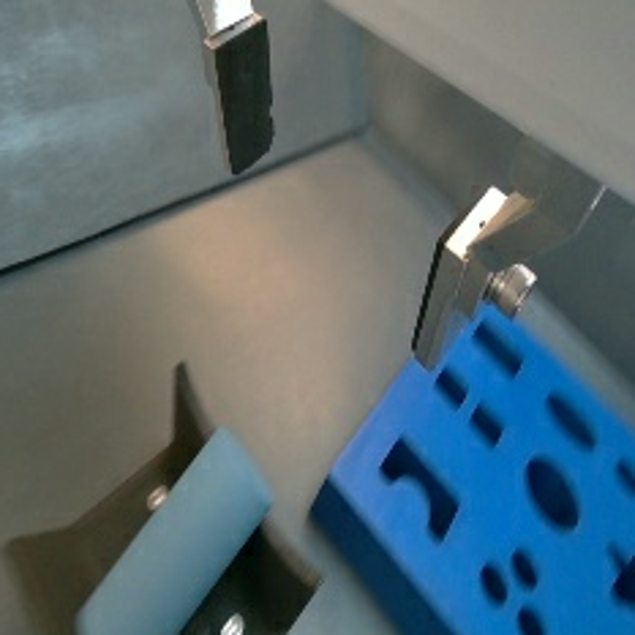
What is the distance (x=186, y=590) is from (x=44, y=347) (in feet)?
0.62

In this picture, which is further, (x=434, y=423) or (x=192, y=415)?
(x=434, y=423)

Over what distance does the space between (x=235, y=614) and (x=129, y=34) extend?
0.37 m

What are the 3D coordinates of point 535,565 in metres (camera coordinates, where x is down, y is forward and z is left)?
(0.120, 0.274, -0.140)

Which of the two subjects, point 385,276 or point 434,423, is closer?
point 434,423

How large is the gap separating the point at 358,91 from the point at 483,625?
503mm

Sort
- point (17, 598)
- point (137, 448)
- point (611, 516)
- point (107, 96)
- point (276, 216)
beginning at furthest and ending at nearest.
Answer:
point (276, 216), point (107, 96), point (611, 516), point (137, 448), point (17, 598)

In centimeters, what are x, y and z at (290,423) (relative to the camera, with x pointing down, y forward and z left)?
(6.2, 33.3, 2.1)

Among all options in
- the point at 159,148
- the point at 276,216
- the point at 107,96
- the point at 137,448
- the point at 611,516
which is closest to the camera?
the point at 137,448

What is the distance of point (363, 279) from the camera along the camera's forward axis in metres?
0.44

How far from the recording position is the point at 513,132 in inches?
19.40

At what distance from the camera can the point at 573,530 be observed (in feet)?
0.97

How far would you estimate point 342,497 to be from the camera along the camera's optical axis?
265 mm

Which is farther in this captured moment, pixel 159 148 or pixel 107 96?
pixel 159 148

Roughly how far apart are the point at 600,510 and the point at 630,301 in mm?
228

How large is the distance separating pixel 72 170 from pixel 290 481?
26.3 cm

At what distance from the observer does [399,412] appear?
30.5 cm

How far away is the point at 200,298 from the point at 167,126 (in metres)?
0.14

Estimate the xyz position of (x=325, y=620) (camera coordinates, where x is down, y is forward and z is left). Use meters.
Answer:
(0.144, 0.269, -0.005)

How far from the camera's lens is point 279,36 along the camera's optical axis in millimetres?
495

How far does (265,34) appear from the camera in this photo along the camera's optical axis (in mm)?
143

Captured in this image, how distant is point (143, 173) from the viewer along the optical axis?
389mm

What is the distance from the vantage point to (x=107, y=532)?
0.25m
